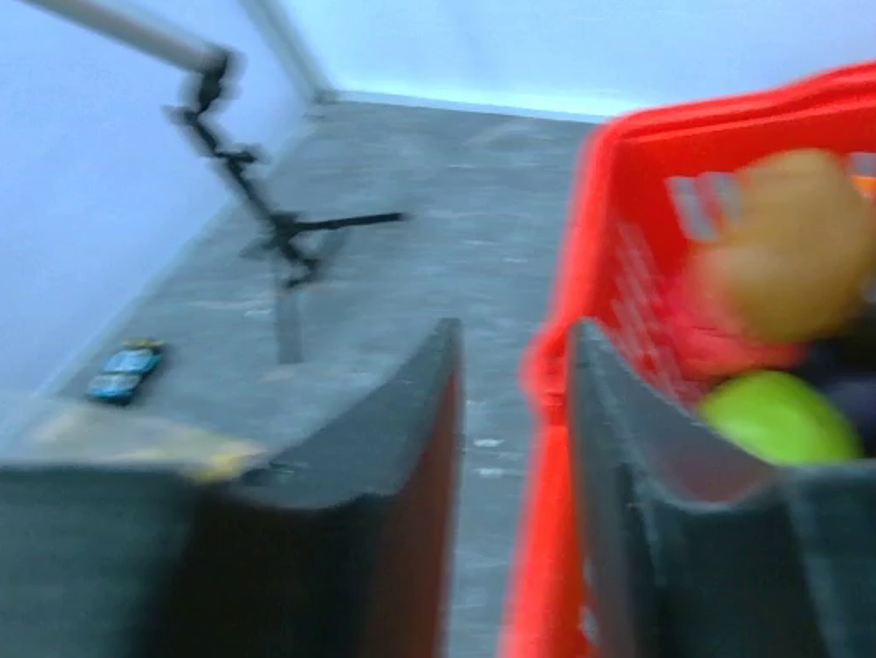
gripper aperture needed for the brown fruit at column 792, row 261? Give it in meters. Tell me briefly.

About 0.067 metres, judging by the image.

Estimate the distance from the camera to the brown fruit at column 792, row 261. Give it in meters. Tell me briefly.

0.285 metres.

